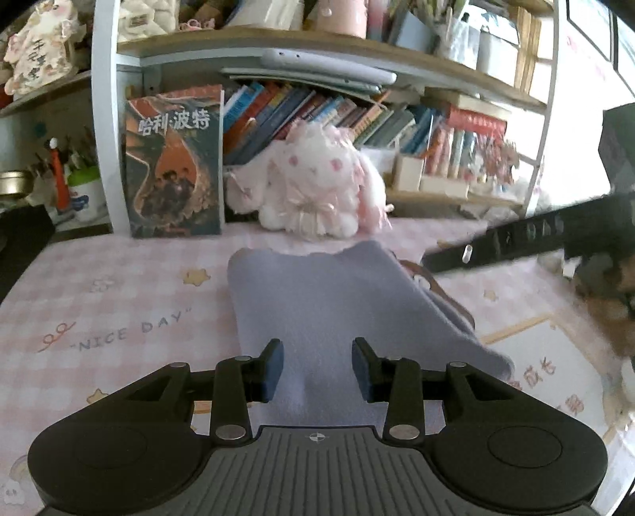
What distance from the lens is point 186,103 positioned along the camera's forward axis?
14.20 inches

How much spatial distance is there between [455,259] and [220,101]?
38.9 centimetres

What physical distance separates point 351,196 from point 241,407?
0.404 metres

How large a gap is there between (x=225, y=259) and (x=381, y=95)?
1.469 ft

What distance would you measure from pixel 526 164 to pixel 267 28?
2.309 feet

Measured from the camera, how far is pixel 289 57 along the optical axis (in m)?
0.349

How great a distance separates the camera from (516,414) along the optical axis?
0.189 ft

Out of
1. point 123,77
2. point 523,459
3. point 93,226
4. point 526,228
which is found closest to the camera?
point 523,459

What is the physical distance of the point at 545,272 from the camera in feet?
1.480

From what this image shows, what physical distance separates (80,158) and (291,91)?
1.631ft

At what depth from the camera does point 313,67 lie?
380 millimetres

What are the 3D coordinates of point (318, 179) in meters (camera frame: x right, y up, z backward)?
(0.000, 0.139, -0.422)

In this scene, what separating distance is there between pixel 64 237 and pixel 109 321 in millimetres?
335

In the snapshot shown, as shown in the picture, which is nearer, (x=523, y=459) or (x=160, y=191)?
(x=523, y=459)

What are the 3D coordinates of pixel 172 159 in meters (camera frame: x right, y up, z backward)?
(-0.224, 0.175, -0.391)

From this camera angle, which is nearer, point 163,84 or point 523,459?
point 523,459

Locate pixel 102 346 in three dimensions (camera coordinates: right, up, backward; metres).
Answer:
(-0.233, -0.079, -0.250)

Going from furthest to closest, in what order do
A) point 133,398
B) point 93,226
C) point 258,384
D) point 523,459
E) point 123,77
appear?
1. point 93,226
2. point 123,77
3. point 258,384
4. point 133,398
5. point 523,459

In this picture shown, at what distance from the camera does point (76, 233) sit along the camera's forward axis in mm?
451

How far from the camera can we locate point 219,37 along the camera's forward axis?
330 mm

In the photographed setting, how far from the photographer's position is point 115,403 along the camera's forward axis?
2.42 inches

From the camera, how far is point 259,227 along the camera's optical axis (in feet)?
1.597

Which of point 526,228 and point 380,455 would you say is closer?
point 380,455
